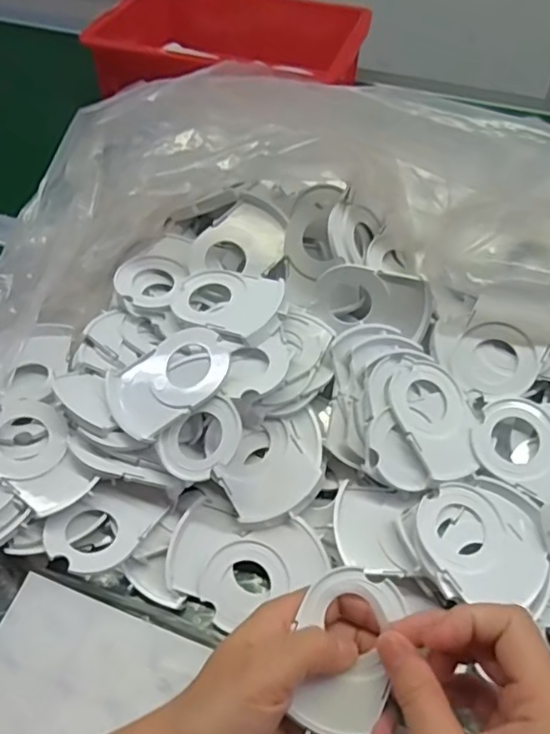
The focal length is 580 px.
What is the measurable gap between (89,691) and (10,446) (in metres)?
0.15

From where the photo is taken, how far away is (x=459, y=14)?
1.03 meters

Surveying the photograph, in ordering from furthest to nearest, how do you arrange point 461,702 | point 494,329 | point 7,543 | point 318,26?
point 318,26
point 494,329
point 7,543
point 461,702

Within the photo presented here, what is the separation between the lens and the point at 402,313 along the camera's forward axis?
401 millimetres

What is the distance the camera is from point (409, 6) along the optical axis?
41.00 inches

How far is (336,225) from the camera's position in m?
0.39

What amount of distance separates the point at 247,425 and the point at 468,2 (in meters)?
0.98

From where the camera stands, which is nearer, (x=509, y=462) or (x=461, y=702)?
(x=461, y=702)

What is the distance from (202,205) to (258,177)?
0.06 meters

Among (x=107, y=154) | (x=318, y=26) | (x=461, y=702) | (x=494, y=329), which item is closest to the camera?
(x=461, y=702)

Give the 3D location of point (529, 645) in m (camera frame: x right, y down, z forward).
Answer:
(0.105, 0.115, 0.238)

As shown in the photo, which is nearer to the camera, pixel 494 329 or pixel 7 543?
pixel 7 543

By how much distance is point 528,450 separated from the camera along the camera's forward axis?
14.51 inches

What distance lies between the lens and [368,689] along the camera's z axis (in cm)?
27.4

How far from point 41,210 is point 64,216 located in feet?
0.05

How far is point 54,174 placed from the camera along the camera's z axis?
432mm

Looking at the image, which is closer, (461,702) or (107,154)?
(461,702)

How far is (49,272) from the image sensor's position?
40.6 cm

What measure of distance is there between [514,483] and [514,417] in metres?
0.05

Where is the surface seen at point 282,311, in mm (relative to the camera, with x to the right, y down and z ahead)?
(5, -37, 388)

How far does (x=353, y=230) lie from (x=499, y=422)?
0.16 meters

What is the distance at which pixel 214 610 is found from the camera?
0.34m

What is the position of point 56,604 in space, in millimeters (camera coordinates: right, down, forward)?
(-126, 137, 331)
